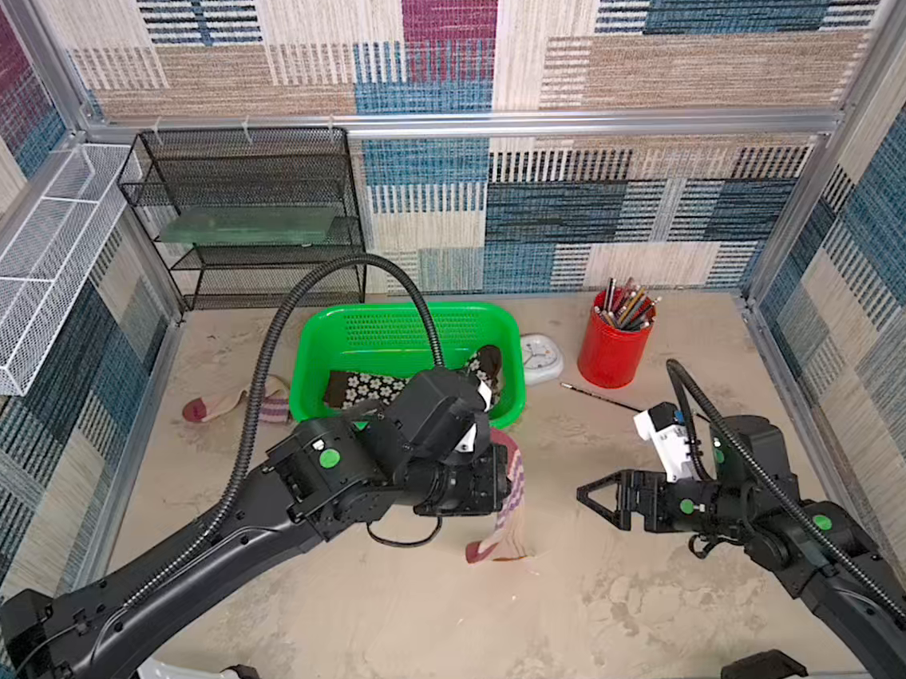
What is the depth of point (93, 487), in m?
0.977
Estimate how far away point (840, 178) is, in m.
1.001
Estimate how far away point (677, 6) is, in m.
0.839
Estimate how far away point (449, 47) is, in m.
0.878
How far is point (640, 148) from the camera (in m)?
1.023
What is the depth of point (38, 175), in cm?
85.5
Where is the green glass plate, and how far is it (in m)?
(183, 224), 1.028 m
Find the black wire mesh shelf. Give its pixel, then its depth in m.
(241, 218), 1.081 m
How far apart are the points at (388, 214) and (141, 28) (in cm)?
46.4
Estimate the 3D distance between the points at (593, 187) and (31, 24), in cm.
87.7
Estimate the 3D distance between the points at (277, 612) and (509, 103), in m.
0.835
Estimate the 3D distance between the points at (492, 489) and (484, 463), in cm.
2.6
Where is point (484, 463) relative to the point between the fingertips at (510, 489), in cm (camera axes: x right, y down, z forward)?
-3.4, -4.5, -9.0
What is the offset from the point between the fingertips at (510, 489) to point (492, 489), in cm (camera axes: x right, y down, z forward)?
-2.8, -2.2, -10.2
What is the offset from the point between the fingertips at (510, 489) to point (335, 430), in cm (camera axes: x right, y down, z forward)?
-15.7, -8.9, -19.7
